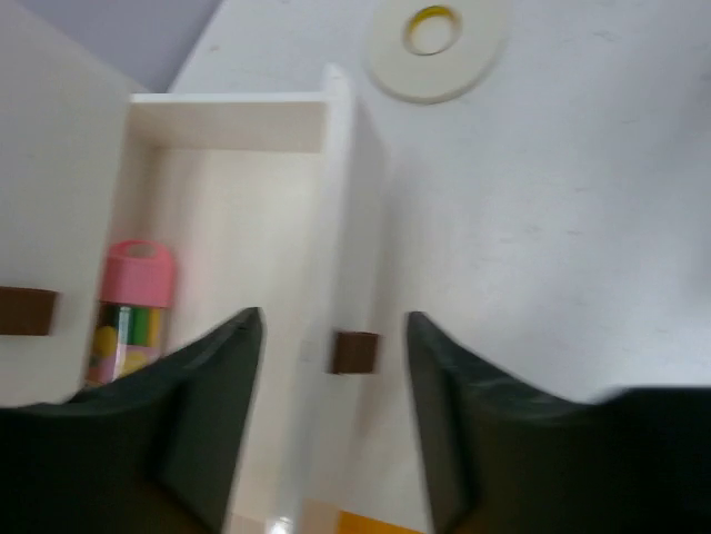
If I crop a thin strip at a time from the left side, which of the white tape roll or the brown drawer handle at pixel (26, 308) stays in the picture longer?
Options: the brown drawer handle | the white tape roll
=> the white tape roll
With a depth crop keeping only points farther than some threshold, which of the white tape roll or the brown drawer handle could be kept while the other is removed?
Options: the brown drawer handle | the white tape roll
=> the white tape roll
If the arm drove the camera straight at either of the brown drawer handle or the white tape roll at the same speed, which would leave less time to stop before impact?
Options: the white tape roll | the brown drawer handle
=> the brown drawer handle
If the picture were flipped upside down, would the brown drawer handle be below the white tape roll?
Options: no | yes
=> no
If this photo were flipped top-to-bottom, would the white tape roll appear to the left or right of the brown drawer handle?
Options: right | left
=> right
